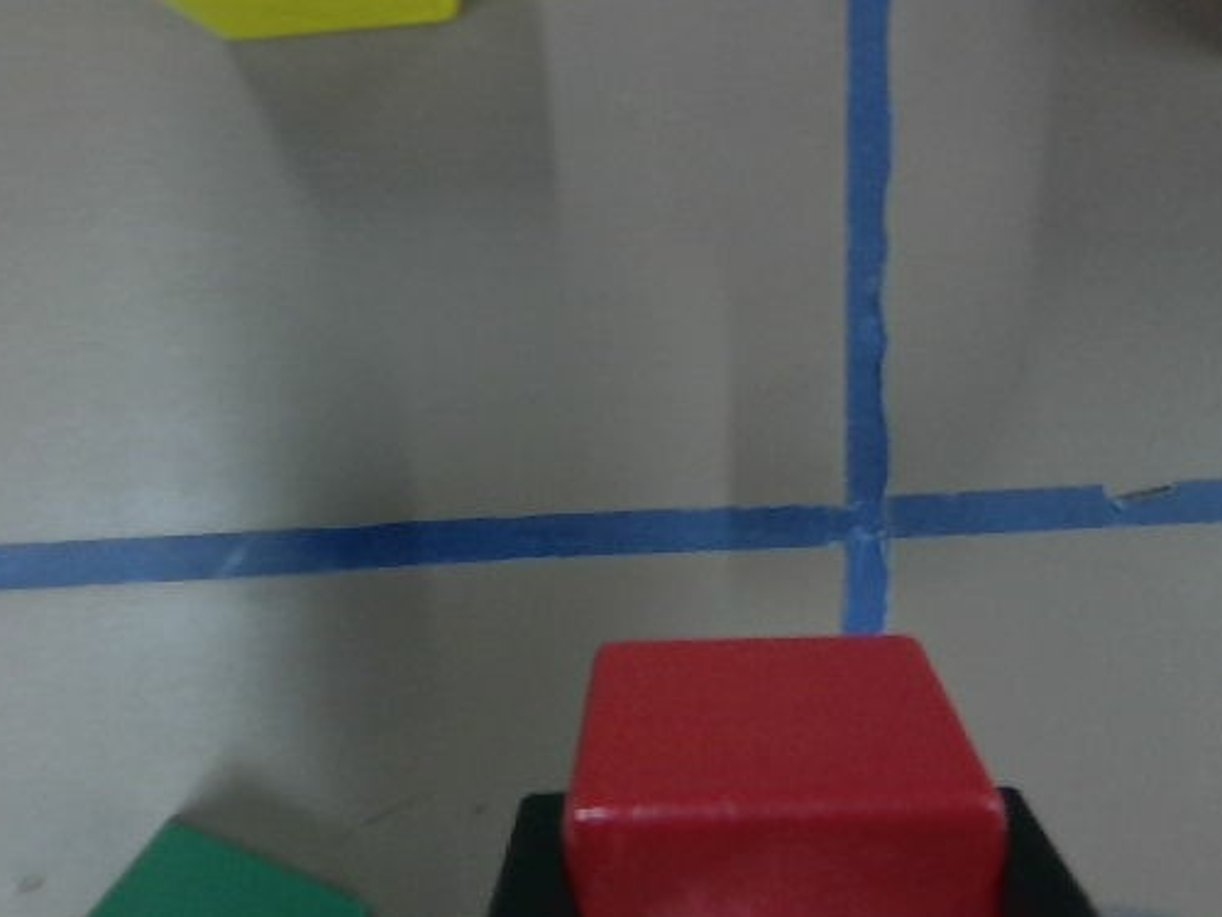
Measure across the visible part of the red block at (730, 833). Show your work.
Physical size ~ 5.0 cm
Opposite edges: (565, 833), (1003, 833)
Size in the image = 1003 - 565 = 438 px
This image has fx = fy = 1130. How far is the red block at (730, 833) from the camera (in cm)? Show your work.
Distance from the camera = focal length * physical size / size in the image = 1130 * 5.0 / 438 = 12.9 cm
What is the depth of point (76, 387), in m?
0.240
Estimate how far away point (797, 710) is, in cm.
14.7
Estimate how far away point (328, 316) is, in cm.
24.1
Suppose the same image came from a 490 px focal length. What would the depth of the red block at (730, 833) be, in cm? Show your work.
Distance from the camera = focal length * physical size / size in the image = 490 * 5.0 / 438 = 5.6 cm
